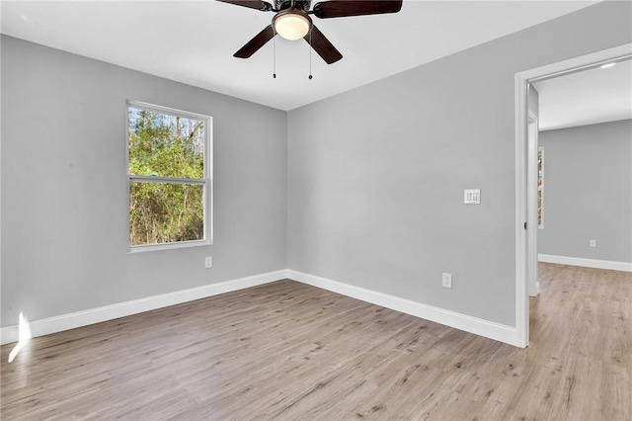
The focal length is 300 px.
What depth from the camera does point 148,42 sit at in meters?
2.57

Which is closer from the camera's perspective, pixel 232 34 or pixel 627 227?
pixel 232 34

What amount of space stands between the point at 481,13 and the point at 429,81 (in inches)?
31.0

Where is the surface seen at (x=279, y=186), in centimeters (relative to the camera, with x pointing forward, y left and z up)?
(447, 53, 35)

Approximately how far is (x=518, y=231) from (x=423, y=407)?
155 centimetres

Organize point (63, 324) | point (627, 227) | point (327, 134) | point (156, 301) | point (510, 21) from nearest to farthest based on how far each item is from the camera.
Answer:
point (510, 21) < point (63, 324) < point (156, 301) < point (327, 134) < point (627, 227)

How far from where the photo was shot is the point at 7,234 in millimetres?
2457

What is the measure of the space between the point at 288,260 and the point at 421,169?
7.82 ft

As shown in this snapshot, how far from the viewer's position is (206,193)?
3.74m

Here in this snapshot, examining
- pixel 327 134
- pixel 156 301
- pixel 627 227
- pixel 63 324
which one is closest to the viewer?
pixel 63 324

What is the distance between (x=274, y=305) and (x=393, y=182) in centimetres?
187

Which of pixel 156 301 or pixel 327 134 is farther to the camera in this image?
pixel 327 134

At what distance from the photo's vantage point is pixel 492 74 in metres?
2.55

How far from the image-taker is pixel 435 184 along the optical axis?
2.92 meters

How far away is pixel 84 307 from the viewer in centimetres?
281

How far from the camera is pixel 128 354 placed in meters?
2.29

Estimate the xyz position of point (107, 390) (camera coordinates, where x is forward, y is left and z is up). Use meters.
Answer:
(1.85, 1.27, -1.09)

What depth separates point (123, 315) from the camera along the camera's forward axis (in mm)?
3021

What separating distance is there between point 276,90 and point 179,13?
1.58 meters

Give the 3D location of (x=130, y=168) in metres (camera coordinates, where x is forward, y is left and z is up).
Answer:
(3.13, 1.90, 0.43)

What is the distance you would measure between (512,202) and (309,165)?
2.49 meters

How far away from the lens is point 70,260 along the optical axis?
2.75 m

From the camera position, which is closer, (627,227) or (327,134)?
(327,134)
